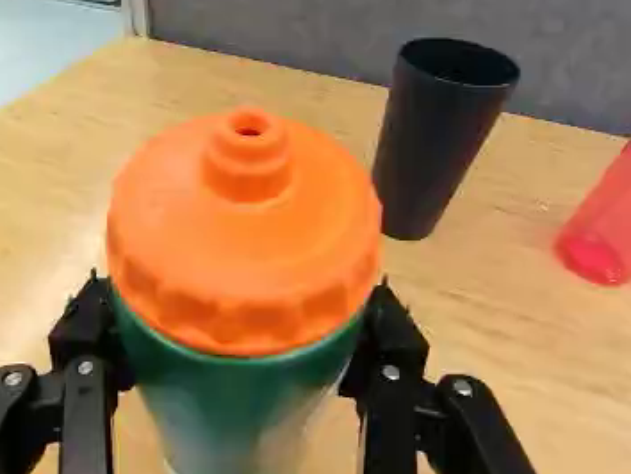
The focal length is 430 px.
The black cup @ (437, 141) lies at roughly 0.346m from the camera.
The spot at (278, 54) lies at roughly 0.678m from the camera.
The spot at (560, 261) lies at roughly 0.452m from the camera.
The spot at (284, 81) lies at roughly 0.634m from the camera.
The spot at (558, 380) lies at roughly 0.365m from the camera.
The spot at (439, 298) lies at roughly 0.399m from the camera.
